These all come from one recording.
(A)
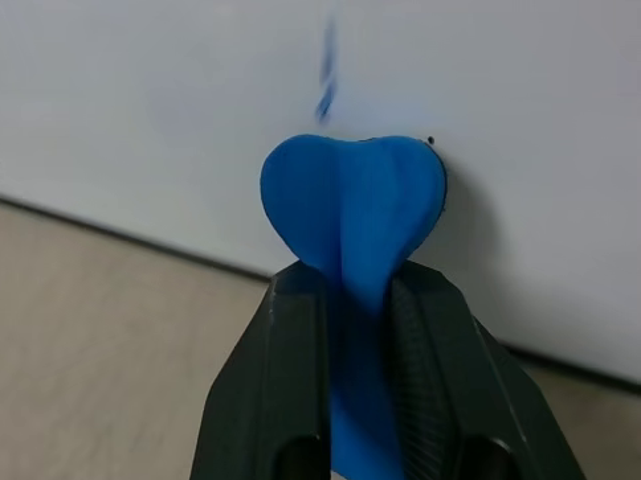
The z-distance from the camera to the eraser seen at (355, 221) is 9.1 centimeters.
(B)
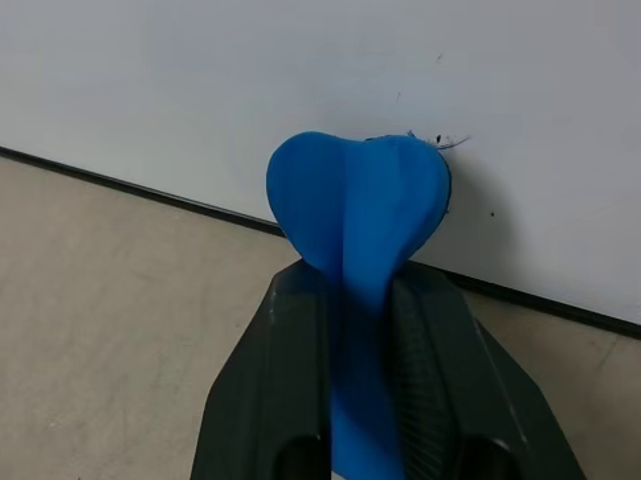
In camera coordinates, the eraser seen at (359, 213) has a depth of 9.1 centimeters.
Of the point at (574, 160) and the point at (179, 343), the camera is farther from the point at (179, 343).
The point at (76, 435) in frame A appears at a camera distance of 13.5 centimeters.
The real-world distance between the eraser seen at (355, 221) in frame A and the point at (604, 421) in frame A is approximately 7.6 centimeters.
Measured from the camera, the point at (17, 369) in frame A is 14.5 centimeters away.
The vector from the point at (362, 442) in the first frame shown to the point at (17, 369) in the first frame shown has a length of 10.7 centimeters.
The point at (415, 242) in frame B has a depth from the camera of 8.9 centimeters.
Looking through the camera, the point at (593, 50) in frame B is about 8.5 centimeters away.
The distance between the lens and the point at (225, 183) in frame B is 13.8 centimeters.
